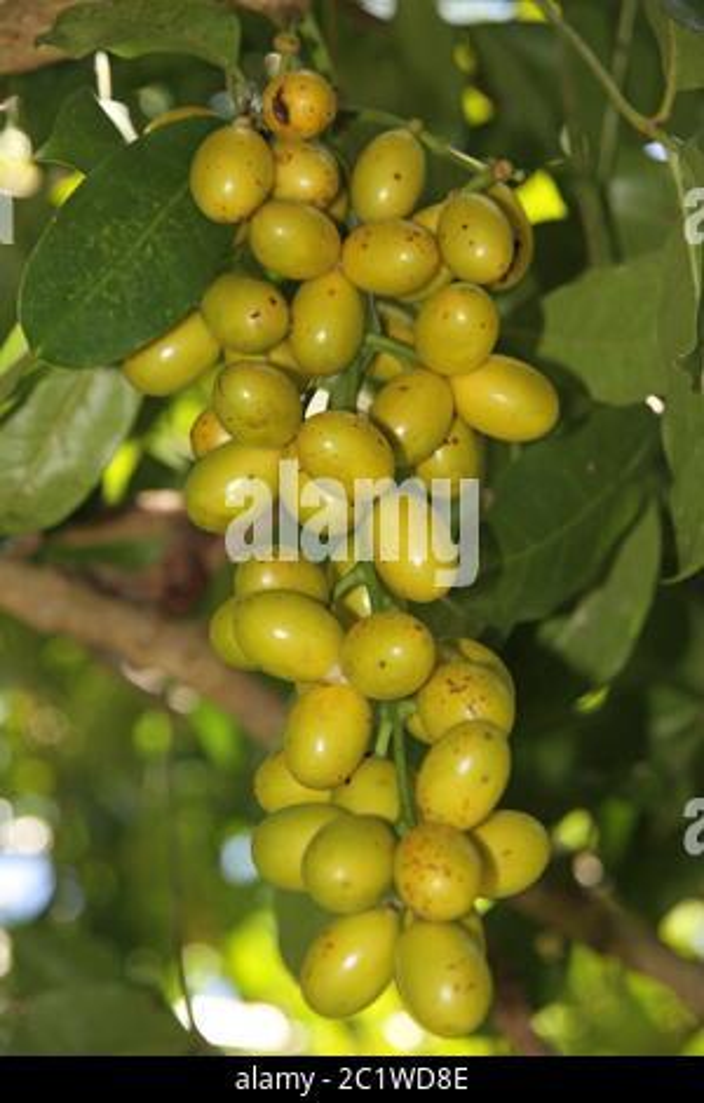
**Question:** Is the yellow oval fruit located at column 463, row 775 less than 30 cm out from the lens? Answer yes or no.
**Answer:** no

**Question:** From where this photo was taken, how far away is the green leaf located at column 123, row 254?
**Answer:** roughly 75.9 cm

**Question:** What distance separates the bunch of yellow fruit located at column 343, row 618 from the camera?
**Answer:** roughly 73.9 cm

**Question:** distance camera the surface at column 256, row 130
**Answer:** roughly 76.9 cm

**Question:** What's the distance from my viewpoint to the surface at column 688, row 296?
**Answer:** roughly 74.6 cm

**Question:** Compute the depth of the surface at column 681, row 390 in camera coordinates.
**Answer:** roughly 75.1 cm

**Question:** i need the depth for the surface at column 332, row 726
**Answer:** roughly 70.7 cm

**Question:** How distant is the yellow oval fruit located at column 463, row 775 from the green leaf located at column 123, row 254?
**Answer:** roughly 15.6 cm

